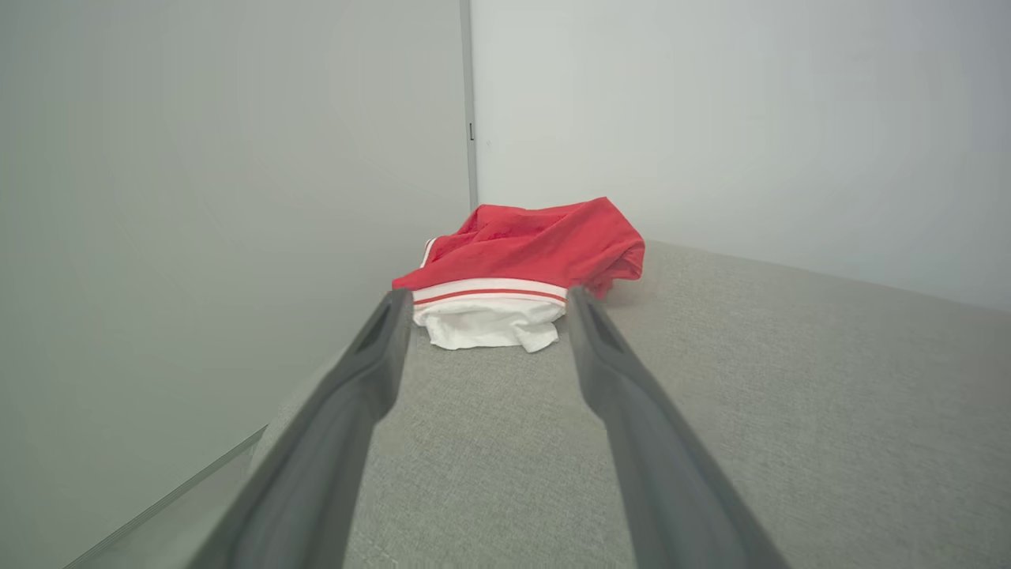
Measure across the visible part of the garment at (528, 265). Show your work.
Physical size: about 20.7 cm
Edge pixels: (428, 335), (615, 206)
Apparent size = sqrt((615 - 428)^2 + (335 - 206)^2) = 227 px
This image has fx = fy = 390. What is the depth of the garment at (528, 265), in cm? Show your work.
Distance from the camera = focal length * physical size / apparent size = 390 * 20.7 / 227 = 35.6 cm
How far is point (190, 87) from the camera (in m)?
0.413
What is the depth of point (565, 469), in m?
0.241
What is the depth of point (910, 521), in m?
0.192
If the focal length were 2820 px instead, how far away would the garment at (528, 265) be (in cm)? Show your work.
Distance from the camera = focal length * physical size / apparent size = 2820 * 20.7 / 227 = 257.2 cm
